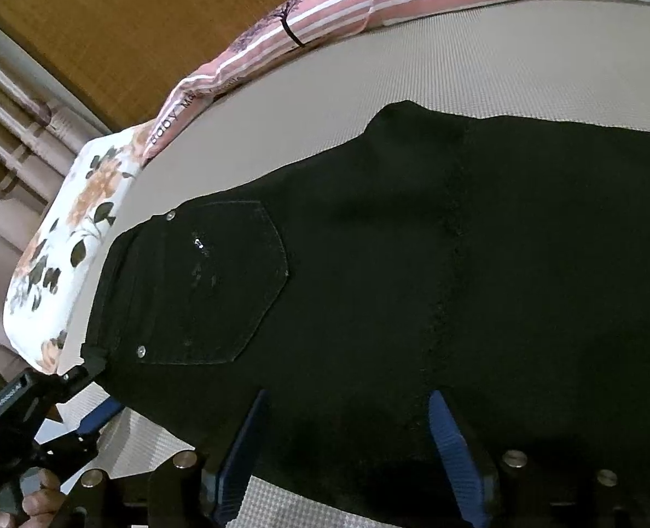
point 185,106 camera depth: 560 mm.
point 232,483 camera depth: 70 mm.
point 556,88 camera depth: 179 mm.
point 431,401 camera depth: 106 mm.
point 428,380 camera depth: 131 mm.
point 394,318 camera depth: 154 mm.
